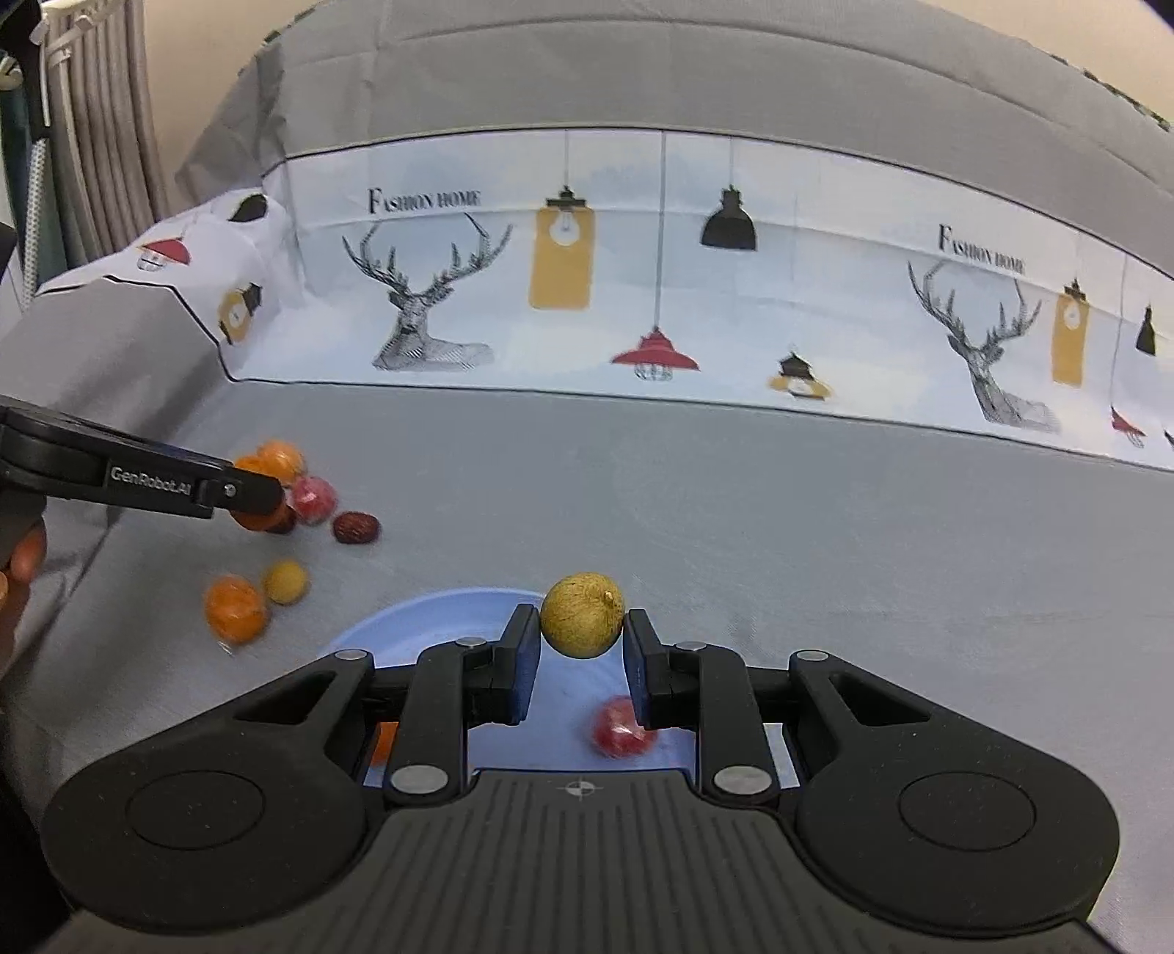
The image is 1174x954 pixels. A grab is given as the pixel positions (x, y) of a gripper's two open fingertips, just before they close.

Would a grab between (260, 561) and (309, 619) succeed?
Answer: Yes

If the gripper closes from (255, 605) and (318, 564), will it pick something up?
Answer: No

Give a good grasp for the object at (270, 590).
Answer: [[269, 561], [312, 608]]

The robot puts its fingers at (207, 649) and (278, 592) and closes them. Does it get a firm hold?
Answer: Yes

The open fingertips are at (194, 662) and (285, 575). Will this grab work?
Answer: Yes

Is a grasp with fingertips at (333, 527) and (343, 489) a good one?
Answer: No

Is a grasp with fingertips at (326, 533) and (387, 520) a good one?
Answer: Yes

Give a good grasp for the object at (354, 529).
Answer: [[350, 556], [360, 506]]

